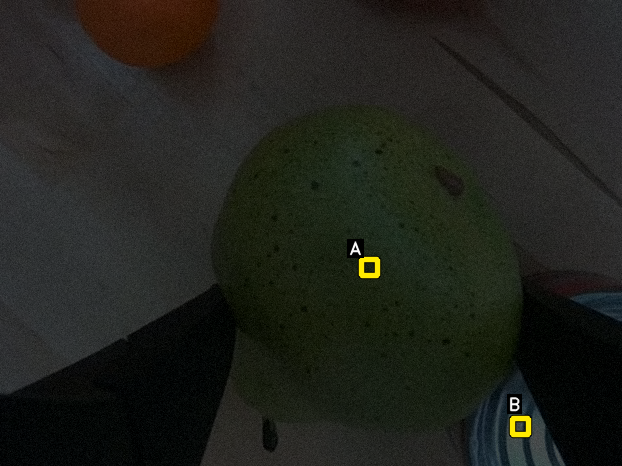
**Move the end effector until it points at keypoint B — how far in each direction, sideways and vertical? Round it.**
4 cm to the right; 3 cm down

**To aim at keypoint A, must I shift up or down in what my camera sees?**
Up

